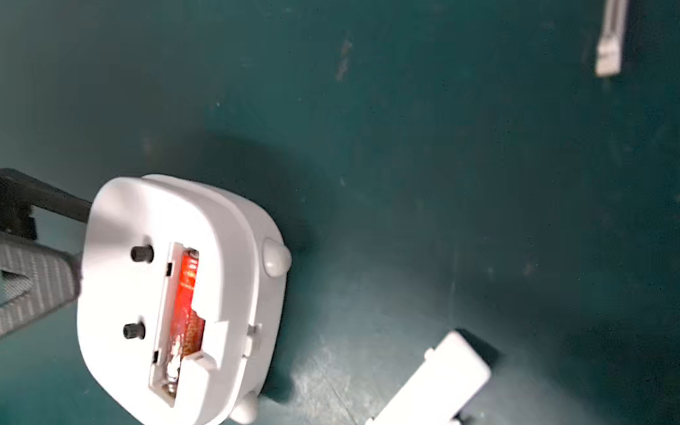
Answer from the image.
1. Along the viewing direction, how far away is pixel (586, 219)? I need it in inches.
It's roughly 5.4 inches from the lens.
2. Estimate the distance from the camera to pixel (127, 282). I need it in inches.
Close to 6.5 inches.
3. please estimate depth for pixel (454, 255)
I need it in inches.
Looks like 5.9 inches.
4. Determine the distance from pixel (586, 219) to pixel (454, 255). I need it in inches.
Roughly 1.4 inches.
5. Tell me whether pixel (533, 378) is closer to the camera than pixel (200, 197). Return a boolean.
True
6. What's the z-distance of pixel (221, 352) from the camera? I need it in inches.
About 6.0 inches from the camera.
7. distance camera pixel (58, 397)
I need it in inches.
Depth: 10.2 inches.
